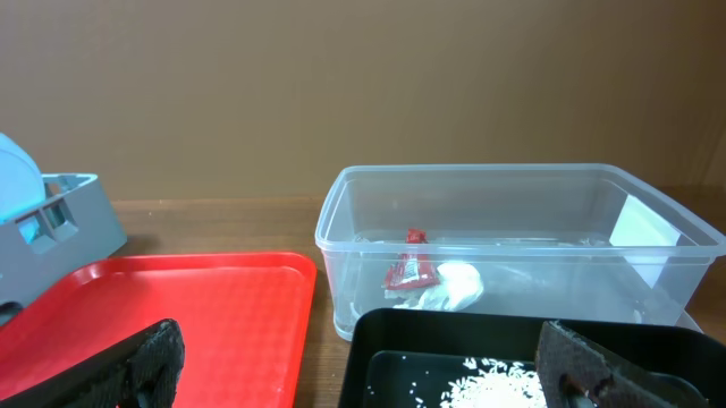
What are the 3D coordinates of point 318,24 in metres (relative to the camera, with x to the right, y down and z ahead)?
(-0.058, -0.252, 0.517)

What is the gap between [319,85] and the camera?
555 millimetres

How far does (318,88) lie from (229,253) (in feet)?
0.905

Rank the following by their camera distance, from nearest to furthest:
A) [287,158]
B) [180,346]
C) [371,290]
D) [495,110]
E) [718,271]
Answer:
[180,346] < [371,290] < [718,271] < [495,110] < [287,158]

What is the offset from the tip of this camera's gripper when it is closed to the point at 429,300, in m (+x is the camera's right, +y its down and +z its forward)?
(0.059, 0.048, 0.215)

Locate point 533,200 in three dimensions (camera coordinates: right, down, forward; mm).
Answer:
(203, -3, 426)

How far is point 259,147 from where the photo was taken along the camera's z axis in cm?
60.9

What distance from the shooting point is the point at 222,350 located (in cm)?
33.1

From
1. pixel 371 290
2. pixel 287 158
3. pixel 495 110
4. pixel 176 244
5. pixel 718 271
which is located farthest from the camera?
pixel 287 158

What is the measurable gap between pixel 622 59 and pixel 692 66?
9.5 cm

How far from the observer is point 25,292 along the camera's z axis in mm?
385

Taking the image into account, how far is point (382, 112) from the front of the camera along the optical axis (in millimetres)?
567

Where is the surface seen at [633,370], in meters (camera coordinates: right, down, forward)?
(0.050, 0.031, 0.067)

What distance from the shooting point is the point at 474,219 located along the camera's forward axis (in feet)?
1.471

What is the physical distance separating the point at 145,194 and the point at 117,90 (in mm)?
184

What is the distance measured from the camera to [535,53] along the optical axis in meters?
0.514

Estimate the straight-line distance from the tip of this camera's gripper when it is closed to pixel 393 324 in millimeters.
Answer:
232

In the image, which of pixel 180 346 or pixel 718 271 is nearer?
pixel 180 346

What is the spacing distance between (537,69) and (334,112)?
11.89 inches

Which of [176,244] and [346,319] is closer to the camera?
[346,319]

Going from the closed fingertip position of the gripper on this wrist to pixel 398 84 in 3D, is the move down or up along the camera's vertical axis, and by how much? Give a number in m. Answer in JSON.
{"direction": "up", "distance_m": 0.211}

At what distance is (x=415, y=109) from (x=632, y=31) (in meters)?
0.305

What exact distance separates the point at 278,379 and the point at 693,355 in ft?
1.028

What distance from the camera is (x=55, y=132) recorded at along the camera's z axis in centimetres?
62.2

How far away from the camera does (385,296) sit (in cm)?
31.4

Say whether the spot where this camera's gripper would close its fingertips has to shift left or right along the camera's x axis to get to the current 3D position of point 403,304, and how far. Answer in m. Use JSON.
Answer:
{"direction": "right", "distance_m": 0.038}

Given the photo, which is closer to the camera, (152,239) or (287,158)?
(152,239)
